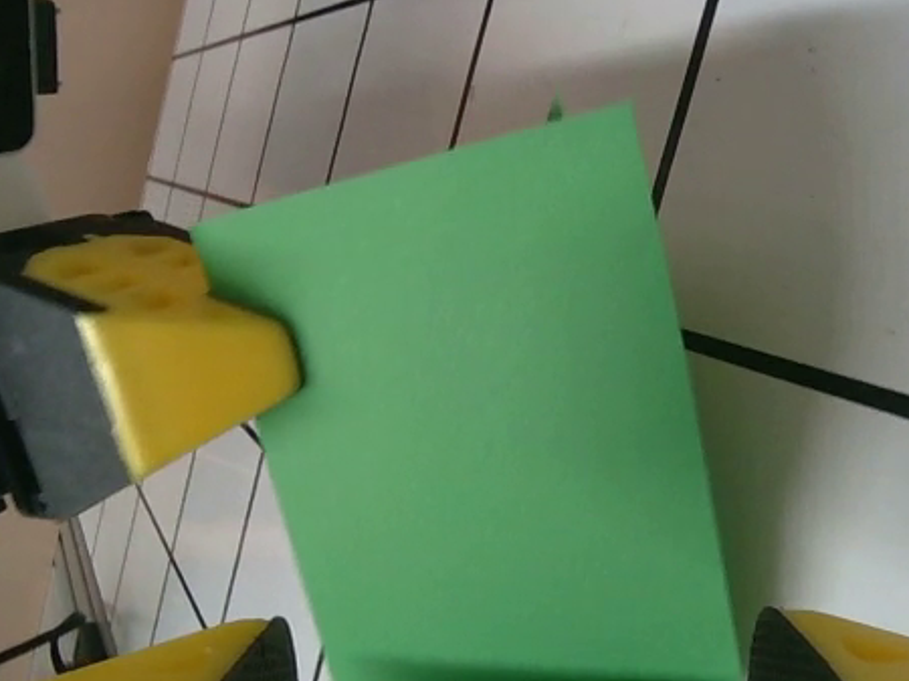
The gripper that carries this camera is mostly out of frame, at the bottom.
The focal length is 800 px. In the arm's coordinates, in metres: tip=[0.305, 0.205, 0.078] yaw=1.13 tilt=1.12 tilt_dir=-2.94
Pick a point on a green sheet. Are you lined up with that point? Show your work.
Green sheet: pixel (487, 465)
Spot straight below the gripper: (841, 649)
Offset right in the picture ~ -0.040 m
Offset up in the picture ~ 0.033 m
Picture right, in the arm's axes = (cos(yaw), sin(yaw)) = (cos(1.13), sin(1.13)) = (0.427, 0.904)
Picture up, in the arm's axes = (-sin(yaw), cos(yaw)) = (-0.904, 0.427)
Move = offset right * picture right + offset up * picture up = -0.040 * (0.427, 0.904) + 0.033 * (-0.904, 0.427) = (-0.047, -0.022) m
Target = tip + move = (0.305, 0.205) + (-0.047, -0.022) = (0.258, 0.183) m
Length of the move = sqrt((-0.047)**2 + (-0.022)**2) = 0.052 m
Lined up (within 0.02 m)? 0.052 >= 0.02, so no
